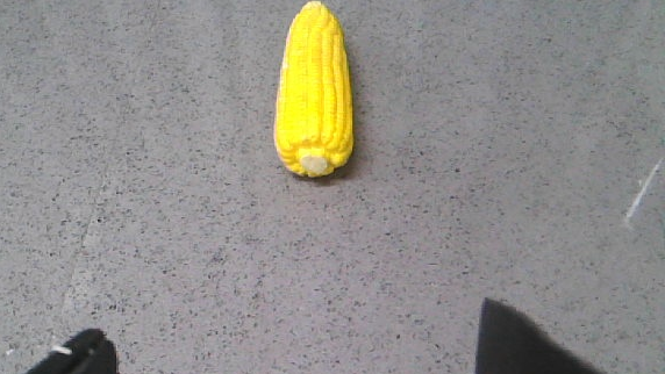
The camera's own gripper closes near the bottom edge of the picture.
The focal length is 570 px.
In this wrist-cam shot, is the corn at pixel (314, 141) on the left or the right side of the fingers? Answer in a sentence.
=> The answer is right.
I need the approach-axis distance from the fingertips to the corn at pixel (314, 141). Tell me briefly.
=> Roughly 24.3 cm ahead of the tips.
